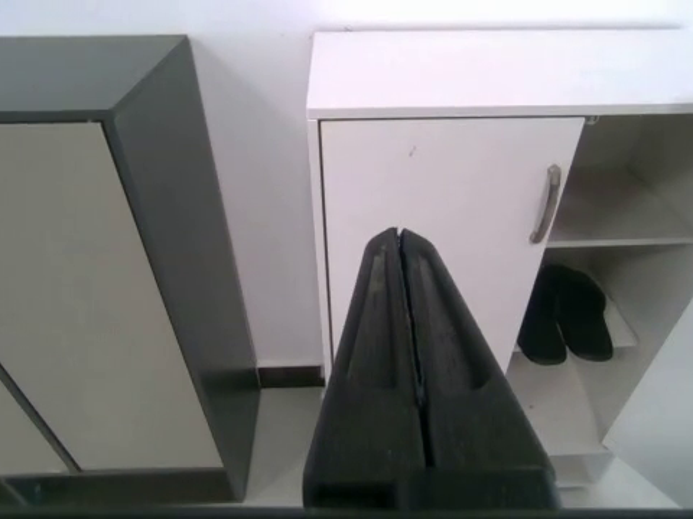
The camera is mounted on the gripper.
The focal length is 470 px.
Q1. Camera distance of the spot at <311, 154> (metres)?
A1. 0.409 metres

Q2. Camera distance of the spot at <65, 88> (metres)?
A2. 0.431 metres

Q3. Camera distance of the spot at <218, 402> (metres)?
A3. 0.697 metres

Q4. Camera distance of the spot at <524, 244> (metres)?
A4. 0.490 metres

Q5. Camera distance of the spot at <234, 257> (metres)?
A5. 0.815 metres

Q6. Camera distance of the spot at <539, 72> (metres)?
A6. 0.462 metres

